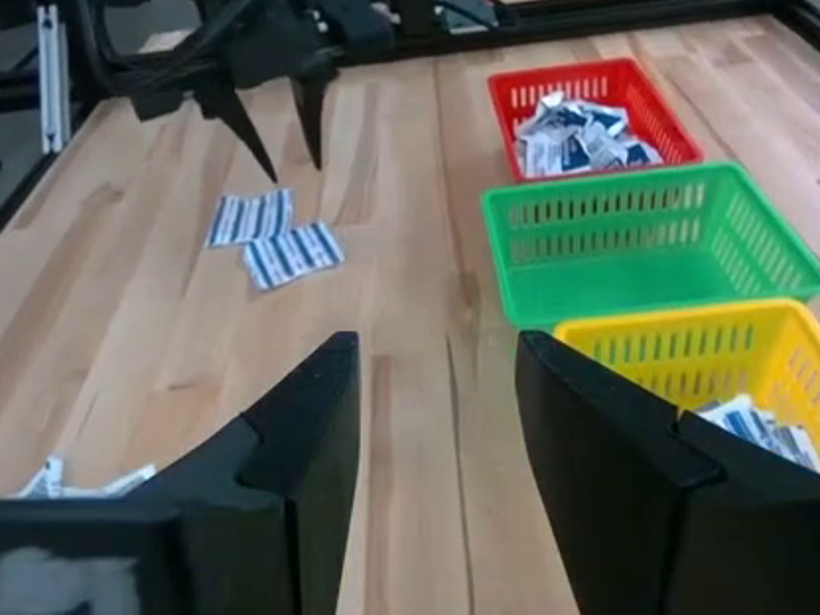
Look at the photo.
What's the approach-axis offset to the yellow bin at (702, 355) from the fingertips?
6.7 inches
Is the striped packet at (286, 257) sitting left or right of the fingertips?
left
In the direction the fingers point, how far is the striped packet at (286, 257) ahead of the jaws?
12.9 inches
Could you tell me how far to the left or right the yellow bin at (702, 355) is from the fingers?
right: 5.4 inches
